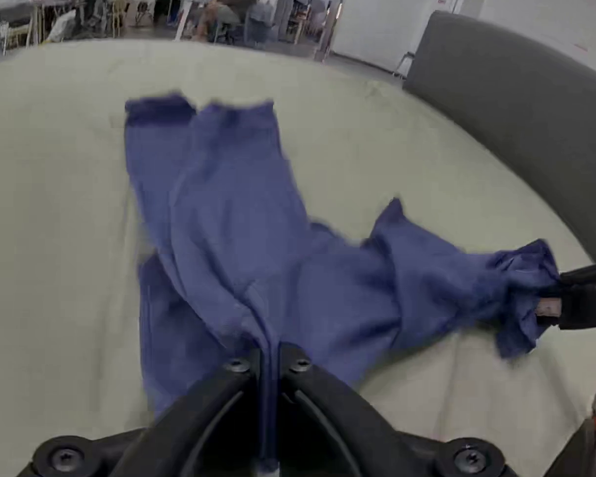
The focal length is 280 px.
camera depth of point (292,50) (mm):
5005
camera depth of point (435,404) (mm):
169
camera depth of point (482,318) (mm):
188
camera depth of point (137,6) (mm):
3850
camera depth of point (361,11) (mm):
5518
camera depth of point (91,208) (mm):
205
